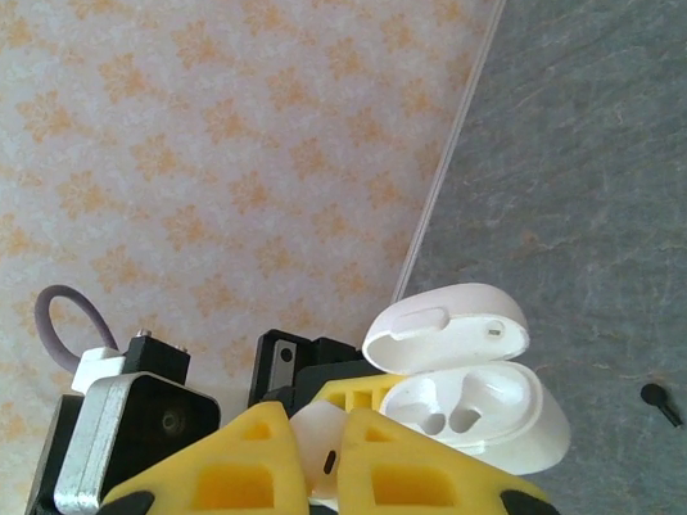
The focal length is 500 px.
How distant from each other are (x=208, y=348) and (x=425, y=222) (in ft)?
1.10

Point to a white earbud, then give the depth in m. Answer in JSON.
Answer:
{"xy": [328, 451], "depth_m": 0.088}

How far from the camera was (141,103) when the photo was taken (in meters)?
0.57

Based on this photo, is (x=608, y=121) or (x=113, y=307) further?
(x=113, y=307)

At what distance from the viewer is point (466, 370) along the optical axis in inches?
5.11

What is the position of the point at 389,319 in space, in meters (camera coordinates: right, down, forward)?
(0.012, 0.016, 0.135)

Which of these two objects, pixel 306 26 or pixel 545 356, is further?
pixel 306 26

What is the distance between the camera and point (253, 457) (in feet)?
0.24

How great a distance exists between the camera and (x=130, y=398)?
0.15m

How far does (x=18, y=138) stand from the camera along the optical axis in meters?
0.53

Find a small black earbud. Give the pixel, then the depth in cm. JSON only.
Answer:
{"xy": [660, 402], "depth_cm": 36.7}

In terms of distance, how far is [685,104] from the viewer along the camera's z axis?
419 millimetres

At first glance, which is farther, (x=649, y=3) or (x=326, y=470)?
(x=649, y=3)

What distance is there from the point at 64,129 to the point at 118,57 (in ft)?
0.34

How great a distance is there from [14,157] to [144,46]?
7.47 inches

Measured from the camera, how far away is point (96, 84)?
1.806 ft

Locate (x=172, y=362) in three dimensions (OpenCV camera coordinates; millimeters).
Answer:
(-62, 38, 182)

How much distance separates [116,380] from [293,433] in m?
0.10

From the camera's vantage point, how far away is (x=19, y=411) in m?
0.57
